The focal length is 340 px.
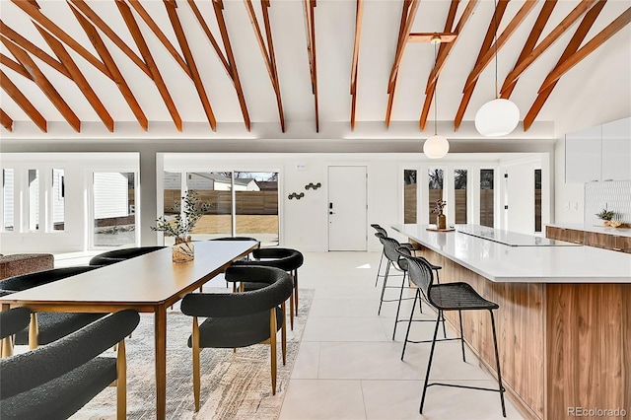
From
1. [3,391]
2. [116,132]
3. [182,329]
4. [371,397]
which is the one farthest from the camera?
[116,132]

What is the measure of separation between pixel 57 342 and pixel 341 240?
24.1ft

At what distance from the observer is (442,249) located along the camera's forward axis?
2570 millimetres

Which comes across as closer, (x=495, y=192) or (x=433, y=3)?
(x=433, y=3)

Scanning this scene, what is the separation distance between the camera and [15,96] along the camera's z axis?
549cm

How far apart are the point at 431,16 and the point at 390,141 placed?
209 centimetres

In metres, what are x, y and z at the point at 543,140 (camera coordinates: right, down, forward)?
(4.04, -1.23, 6.00)

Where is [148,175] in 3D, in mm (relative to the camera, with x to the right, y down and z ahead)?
(-3064, -642, 6219)

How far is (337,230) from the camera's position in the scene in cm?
839

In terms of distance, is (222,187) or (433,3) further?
(222,187)

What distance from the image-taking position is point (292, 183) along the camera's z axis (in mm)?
8320

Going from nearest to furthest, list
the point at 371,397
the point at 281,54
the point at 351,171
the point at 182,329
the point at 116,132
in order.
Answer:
1. the point at 371,397
2. the point at 182,329
3. the point at 281,54
4. the point at 116,132
5. the point at 351,171

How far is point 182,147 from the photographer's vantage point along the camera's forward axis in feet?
20.3

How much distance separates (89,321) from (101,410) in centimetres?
58

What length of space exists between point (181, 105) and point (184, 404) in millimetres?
5093

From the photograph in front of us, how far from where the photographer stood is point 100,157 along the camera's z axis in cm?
761

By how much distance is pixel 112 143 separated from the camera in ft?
20.4

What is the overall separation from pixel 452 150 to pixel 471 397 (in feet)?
15.9

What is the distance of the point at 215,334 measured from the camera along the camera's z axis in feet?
6.72

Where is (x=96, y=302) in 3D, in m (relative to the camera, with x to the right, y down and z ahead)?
(-1.09, 0.46, 1.68)

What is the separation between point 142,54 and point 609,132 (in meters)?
6.39

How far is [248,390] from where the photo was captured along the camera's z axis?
220 centimetres

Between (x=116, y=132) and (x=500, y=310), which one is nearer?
(x=500, y=310)
